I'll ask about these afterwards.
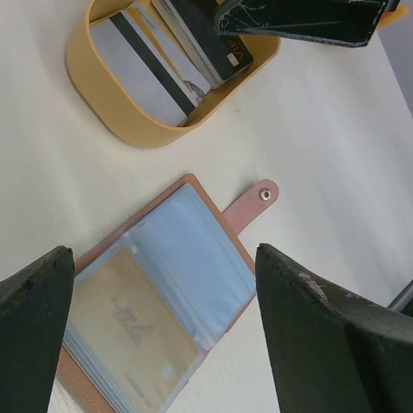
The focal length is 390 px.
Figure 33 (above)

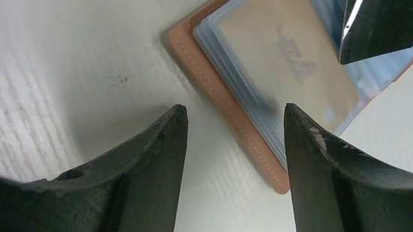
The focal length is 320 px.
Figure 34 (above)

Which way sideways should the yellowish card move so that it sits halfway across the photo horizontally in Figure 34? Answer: left
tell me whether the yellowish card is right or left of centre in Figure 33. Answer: left
